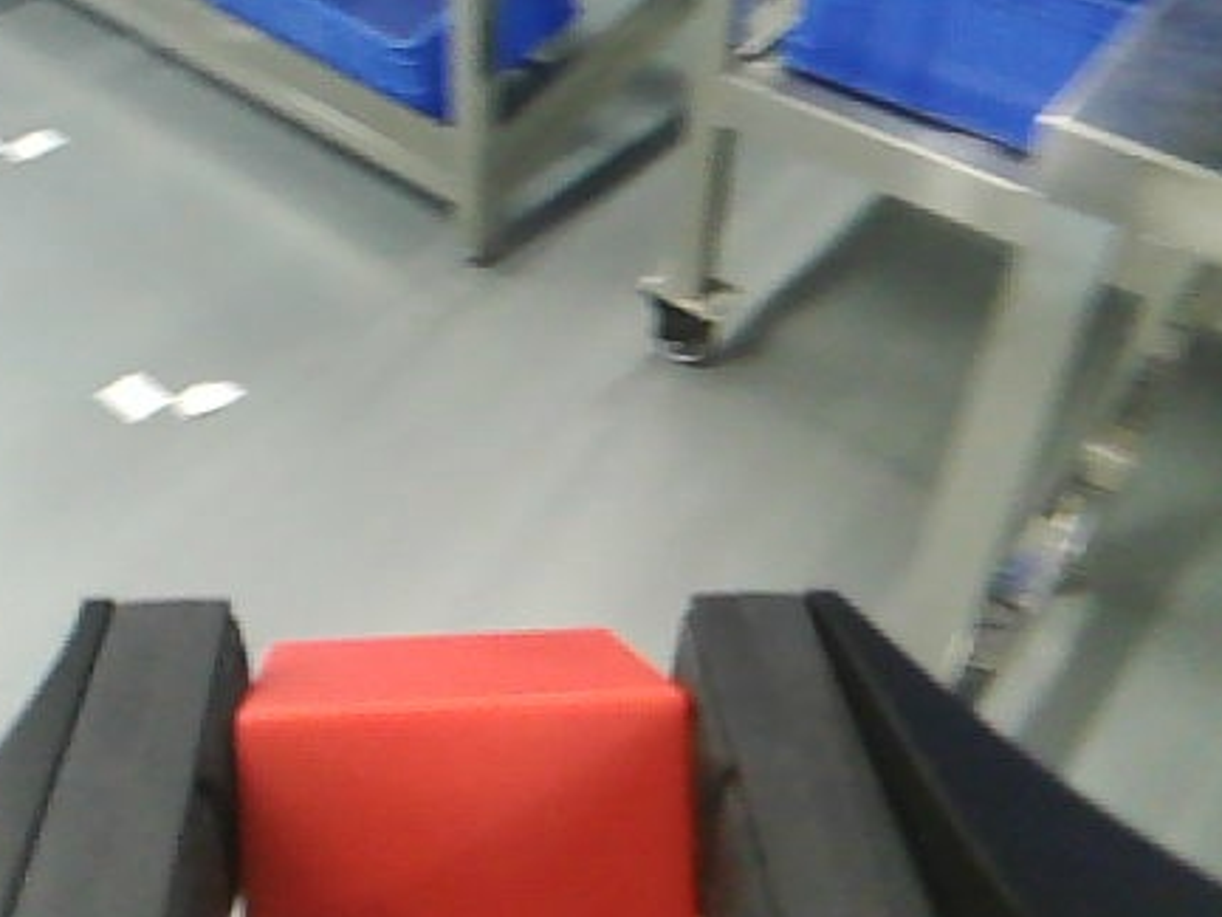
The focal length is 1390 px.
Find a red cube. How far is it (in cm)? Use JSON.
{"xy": [469, 802], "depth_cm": 10.3}
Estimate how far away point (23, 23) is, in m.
2.13
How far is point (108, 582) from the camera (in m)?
1.36
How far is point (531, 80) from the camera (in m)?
1.76
